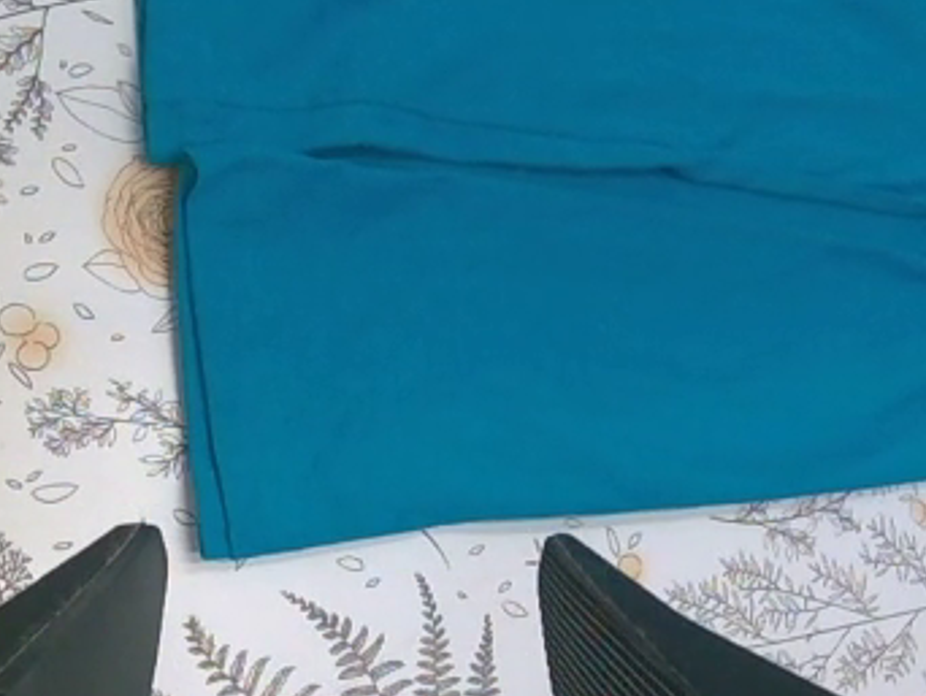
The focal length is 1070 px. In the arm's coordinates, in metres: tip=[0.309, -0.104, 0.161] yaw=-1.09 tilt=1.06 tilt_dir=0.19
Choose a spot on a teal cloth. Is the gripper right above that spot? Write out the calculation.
Teal cloth: pixel (618, 188)
Spot straight below the gripper: (91, 548)
Gap right in the image: about 0.171 m
Gap up in the image: about 0.122 m
Image right, in the arm's axes = (cos(yaw), sin(yaw)) = (cos(-1.09), sin(-1.09)) = (0.462, -0.887)
Image up, in the arm's axes = (-sin(yaw), cos(yaw)) = (0.887, 0.462)
Move = gap right * image right + gap up * image up = 0.171 * (0.462, -0.887) + 0.122 * (0.887, 0.462) = (0.187, -0.095) m
New position = tip + move = (0.309, -0.104) + (0.187, -0.095) = (0.496, -0.199) m
Distance to move = sqrt(0.187^2 + (-0.095)^2) = 0.210 m
Lined up (within 0.02 m)? 0.210 >= 0.02, so no
